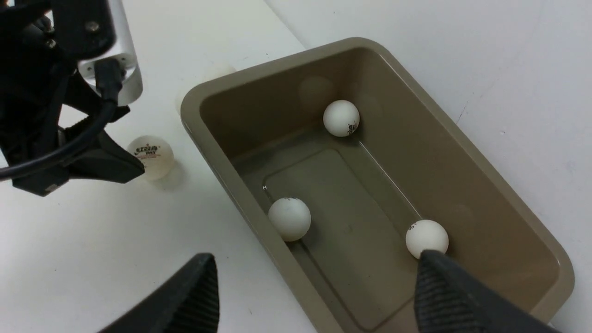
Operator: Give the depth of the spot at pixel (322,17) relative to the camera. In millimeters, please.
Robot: about 503 mm
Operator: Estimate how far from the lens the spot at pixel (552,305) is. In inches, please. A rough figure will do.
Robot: about 13 in
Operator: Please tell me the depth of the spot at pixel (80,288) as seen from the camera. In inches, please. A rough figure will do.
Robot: about 13 in
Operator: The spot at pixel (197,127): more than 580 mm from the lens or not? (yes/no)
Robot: no
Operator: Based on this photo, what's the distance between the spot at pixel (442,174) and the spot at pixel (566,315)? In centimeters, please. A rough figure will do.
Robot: about 20 cm
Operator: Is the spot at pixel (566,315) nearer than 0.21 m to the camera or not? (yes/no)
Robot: no
